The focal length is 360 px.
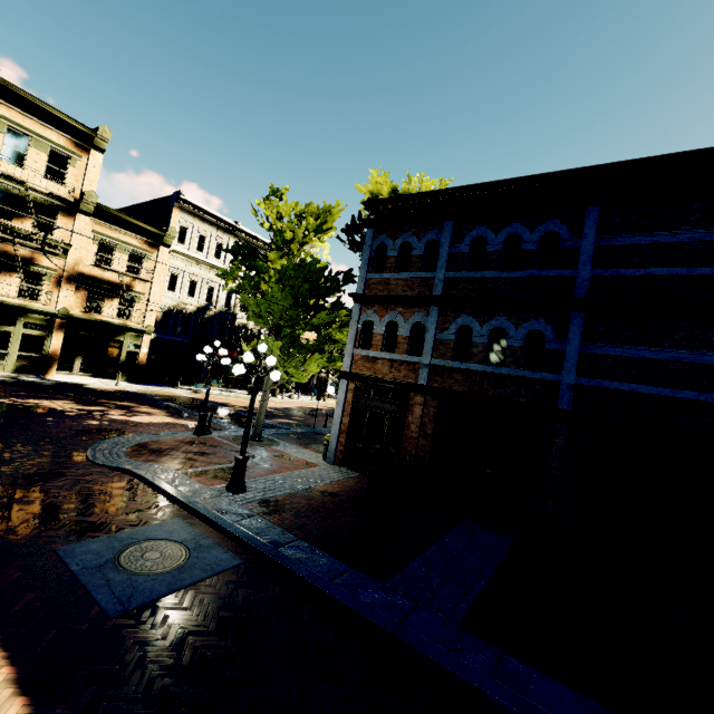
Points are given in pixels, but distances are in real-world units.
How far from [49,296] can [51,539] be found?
69.6 ft

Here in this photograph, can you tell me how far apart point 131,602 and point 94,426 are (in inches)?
414

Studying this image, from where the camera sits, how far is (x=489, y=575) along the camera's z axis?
22.4ft

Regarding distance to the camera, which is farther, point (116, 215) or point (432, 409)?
point (116, 215)

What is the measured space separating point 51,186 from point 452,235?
76.6 ft

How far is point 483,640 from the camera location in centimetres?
496

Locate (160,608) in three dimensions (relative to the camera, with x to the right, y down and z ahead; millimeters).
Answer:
(-2601, 3322, 4715)

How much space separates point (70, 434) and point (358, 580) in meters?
10.9

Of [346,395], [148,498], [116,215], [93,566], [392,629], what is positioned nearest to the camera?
[392,629]

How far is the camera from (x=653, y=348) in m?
8.33

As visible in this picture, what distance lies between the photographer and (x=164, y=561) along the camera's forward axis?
570 centimetres

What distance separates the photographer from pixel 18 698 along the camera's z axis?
3297mm

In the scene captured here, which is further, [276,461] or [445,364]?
[276,461]

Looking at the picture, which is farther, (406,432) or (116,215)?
(116,215)

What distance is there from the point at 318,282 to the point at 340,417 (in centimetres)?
529

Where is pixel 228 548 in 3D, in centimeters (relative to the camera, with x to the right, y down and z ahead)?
(-232, 345, 644)

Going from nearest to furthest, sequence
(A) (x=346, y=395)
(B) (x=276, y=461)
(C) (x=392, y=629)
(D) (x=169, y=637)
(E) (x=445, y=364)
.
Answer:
(D) (x=169, y=637), (C) (x=392, y=629), (E) (x=445, y=364), (B) (x=276, y=461), (A) (x=346, y=395)

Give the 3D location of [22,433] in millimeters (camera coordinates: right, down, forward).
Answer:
(-10149, 2321, 10844)

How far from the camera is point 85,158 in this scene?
21719mm

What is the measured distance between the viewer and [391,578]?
6.12m

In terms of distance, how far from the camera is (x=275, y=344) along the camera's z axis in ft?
41.7

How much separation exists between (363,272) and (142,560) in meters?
10.4

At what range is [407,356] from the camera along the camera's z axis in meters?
11.7
